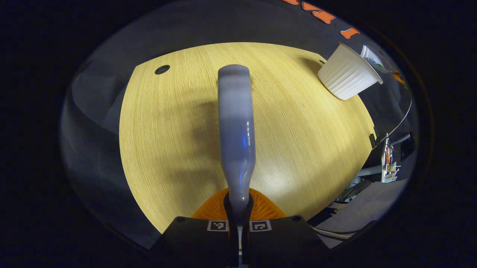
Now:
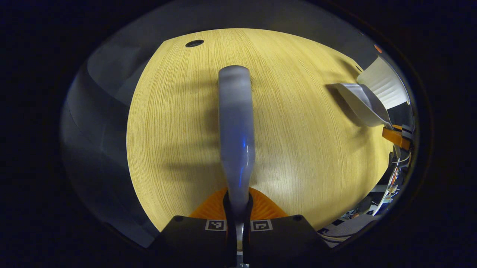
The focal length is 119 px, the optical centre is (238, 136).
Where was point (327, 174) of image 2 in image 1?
[325, 157]
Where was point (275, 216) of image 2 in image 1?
on the gripper
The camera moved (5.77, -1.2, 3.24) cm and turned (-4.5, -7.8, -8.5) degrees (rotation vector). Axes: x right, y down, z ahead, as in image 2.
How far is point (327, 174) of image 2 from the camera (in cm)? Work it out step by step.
Same point in image 1: (325, 157)
Lens distortion: too large to triangulate
Depth by eye ≈ 17.5 cm
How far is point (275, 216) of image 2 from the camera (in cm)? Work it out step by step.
Same point in image 1: it moves with the camera, so can't triangulate
Depth by eye ≈ 7.8 cm
